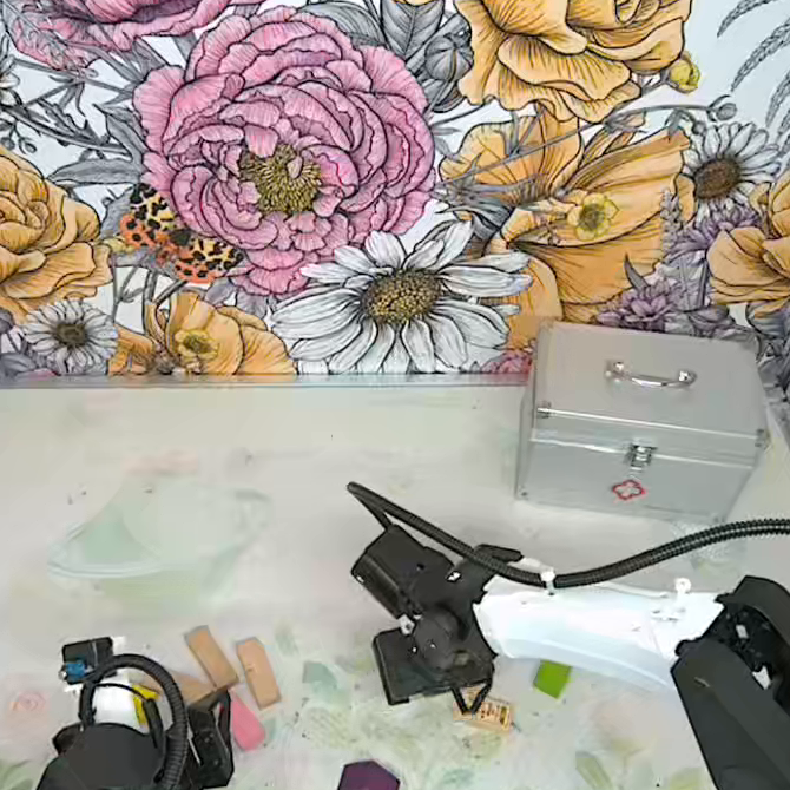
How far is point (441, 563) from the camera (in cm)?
76.6
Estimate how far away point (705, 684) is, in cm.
49.5
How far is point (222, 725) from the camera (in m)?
0.750
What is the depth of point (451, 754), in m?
0.907
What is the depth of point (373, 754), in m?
0.911
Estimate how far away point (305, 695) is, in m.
0.942
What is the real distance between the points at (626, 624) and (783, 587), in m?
0.094
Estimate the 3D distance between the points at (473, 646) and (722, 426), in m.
0.461
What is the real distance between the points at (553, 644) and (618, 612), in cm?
6.8
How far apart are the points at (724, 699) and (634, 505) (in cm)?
64.0
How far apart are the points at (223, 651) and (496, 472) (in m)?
0.402
